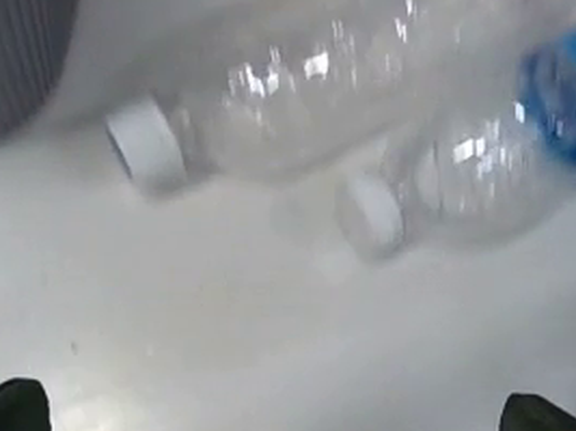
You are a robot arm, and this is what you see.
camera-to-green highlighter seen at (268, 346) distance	not in this picture
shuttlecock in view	no
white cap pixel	(149, 145)
